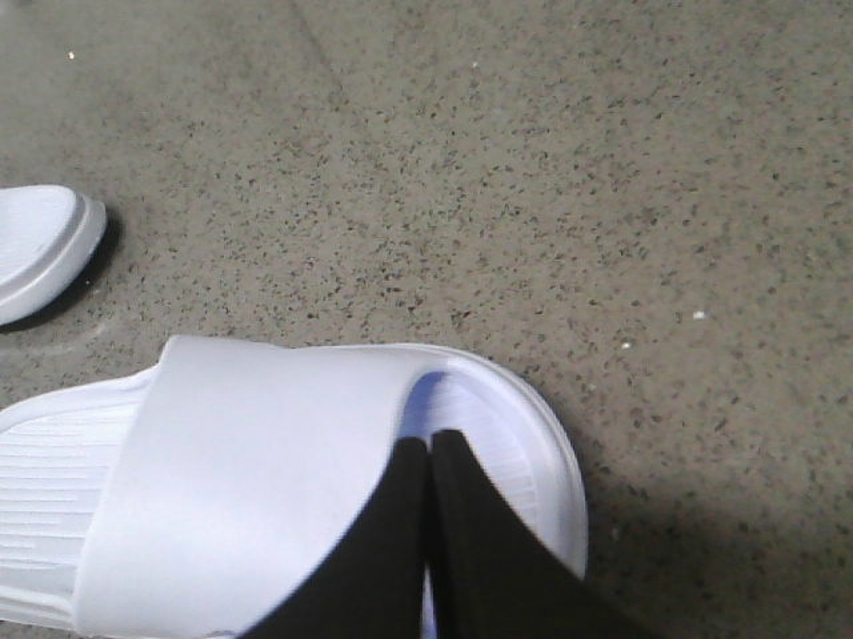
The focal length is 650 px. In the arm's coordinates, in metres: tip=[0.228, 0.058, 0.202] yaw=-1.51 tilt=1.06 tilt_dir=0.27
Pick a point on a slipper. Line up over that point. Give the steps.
Slipper: pixel (51, 225)
Spot straight below the gripper: (548, 595)
Gap right in the picture ≈ -0.209 m
Gap up in the picture ≈ 0.186 m
Picture right, in the arm's axes = (cos(yaw), sin(yaw)) = (cos(-1.51), sin(-1.51)) = (0.061, -0.998)
Picture up, in the arm's axes = (-sin(yaw), cos(yaw)) = (0.998, 0.061)
Move = gap right × picture right + gap up × picture up = -0.209 × (0.061, -0.998) + 0.186 × (0.998, 0.061) = (0.173, 0.220) m
New position = tip + move = (0.228, 0.058) + (0.173, 0.220) = (0.401, 0.278) m
Length of the move = √(0.173² + 0.220²) = 0.280 m
Lined up already (within 0.02 m)? 0.280 ≥ 0.02, so no
